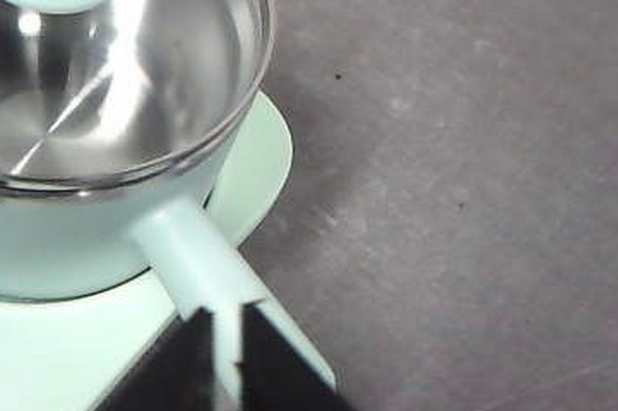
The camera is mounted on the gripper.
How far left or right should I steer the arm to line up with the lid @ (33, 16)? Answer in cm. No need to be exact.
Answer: Left 6 cm
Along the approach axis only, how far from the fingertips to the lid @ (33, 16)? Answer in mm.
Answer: Around 150 mm
